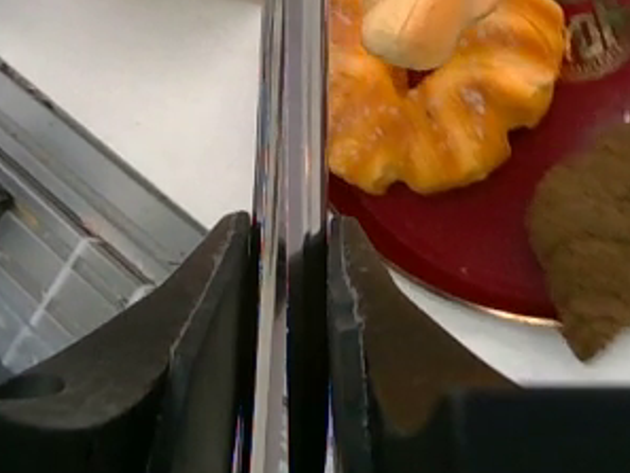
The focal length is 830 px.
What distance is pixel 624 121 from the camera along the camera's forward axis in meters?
0.38

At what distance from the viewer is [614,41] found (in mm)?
385

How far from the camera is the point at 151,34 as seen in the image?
49.2 cm

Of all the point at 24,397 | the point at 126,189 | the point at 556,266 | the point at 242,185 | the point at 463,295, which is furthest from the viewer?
the point at 126,189

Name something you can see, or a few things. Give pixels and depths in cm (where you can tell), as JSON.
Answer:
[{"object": "golden ring pastry", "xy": [452, 100]}, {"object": "brown croissant", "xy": [620, 223], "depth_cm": 33.0}]

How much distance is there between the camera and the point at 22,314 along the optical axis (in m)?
0.51

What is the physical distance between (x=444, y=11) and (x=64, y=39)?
36.0 centimetres

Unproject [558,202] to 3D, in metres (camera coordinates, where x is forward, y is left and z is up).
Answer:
(0.344, -0.101, 0.014)

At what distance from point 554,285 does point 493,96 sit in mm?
89

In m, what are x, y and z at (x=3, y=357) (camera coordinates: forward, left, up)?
(0.508, 0.186, -0.071)

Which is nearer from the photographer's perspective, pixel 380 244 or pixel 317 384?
pixel 317 384

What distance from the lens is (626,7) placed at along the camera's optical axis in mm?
384

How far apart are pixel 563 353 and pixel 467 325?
46 mm

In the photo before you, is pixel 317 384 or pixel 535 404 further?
pixel 317 384

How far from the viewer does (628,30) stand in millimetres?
383

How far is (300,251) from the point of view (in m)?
0.12

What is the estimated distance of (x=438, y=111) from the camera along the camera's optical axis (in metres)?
0.38

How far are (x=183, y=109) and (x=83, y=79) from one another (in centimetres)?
7.8
